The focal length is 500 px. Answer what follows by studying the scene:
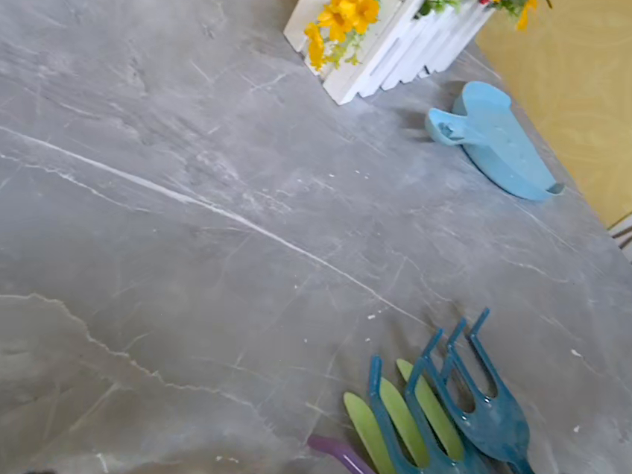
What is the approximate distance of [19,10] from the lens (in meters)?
0.333

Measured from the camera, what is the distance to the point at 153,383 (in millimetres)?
260

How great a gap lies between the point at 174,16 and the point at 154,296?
242mm

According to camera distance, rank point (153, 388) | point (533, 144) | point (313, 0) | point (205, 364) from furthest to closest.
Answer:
1. point (533, 144)
2. point (313, 0)
3. point (205, 364)
4. point (153, 388)

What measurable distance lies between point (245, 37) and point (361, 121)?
12.8 cm

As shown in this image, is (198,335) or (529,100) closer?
(198,335)

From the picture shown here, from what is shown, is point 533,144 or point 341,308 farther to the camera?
point 533,144

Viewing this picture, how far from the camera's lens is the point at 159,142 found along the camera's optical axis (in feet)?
1.111

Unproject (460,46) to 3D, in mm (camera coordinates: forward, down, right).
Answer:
(561, -200, 159)

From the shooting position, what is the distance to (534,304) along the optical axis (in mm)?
455

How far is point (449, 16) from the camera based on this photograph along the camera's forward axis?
46.4cm

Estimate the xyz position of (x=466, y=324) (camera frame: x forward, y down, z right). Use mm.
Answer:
(399, 63, 115)

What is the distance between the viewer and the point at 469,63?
635mm

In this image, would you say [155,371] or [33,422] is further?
[155,371]

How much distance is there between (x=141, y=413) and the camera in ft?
0.822

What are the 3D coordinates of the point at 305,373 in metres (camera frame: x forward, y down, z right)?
(0.308, 0.077, -0.008)

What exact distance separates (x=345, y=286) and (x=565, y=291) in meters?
0.251

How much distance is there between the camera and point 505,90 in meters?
0.660

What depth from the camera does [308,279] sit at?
1.129 feet

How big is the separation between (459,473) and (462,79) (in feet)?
1.429

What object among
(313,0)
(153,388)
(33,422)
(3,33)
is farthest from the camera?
(313,0)

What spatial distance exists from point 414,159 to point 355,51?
128mm

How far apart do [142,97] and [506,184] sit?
362 millimetres
